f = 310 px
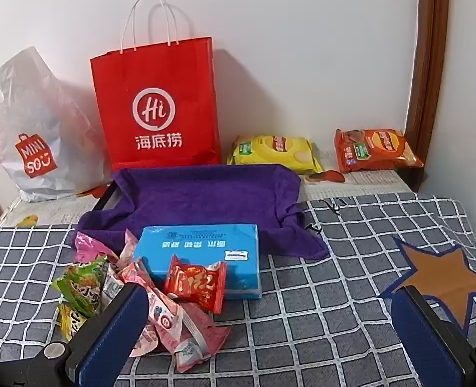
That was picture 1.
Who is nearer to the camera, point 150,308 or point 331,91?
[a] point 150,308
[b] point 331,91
a
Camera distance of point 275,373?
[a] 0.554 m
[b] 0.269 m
b
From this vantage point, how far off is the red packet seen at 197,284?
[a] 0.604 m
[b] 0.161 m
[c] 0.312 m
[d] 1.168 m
c
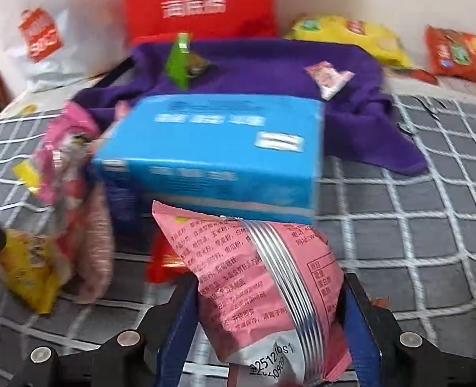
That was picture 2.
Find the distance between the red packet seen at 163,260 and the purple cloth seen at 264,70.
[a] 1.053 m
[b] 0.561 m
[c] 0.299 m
c
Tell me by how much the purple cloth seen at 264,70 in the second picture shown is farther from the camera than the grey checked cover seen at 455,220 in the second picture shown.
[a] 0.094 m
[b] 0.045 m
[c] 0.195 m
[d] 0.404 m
c
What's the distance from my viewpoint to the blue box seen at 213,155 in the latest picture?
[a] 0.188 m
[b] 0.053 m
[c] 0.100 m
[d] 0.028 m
a
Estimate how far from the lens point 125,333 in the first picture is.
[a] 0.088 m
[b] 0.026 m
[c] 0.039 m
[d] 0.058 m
a
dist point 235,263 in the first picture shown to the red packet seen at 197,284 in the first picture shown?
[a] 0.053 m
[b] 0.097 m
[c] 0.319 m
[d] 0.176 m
a
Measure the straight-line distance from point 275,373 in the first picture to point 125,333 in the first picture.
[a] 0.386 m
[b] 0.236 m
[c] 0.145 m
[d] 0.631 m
b
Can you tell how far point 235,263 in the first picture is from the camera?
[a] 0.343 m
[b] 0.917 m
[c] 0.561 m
a
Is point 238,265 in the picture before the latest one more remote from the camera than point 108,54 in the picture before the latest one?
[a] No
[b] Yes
a
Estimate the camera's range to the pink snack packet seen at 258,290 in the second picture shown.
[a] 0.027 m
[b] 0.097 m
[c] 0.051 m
b
